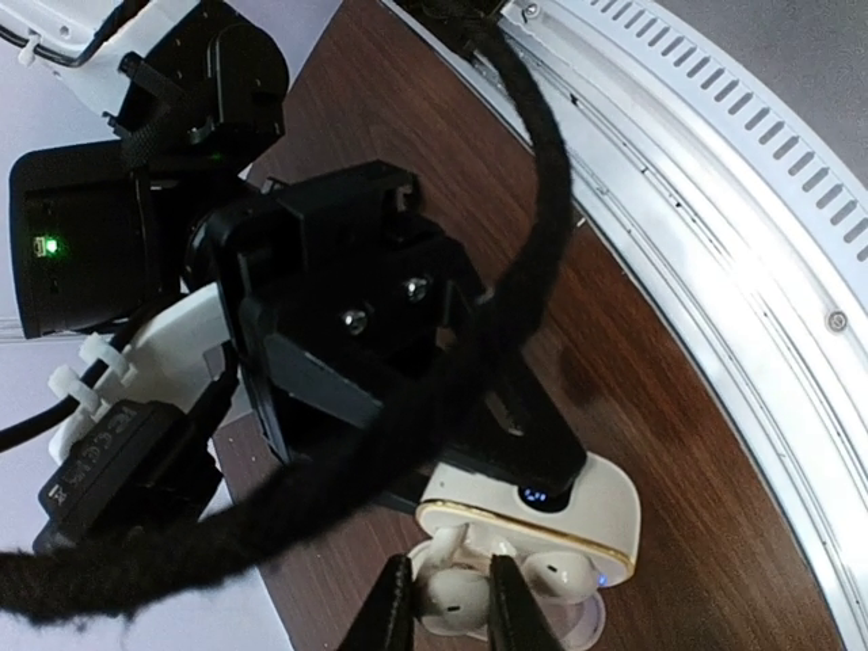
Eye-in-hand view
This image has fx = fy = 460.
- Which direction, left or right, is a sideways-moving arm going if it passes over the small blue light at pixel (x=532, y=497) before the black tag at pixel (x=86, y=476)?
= left
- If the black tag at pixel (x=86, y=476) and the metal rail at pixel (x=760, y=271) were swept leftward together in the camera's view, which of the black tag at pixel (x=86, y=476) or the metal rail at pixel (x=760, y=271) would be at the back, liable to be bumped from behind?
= the metal rail
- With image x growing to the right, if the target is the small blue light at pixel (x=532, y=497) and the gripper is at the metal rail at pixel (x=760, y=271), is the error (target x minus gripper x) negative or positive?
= negative
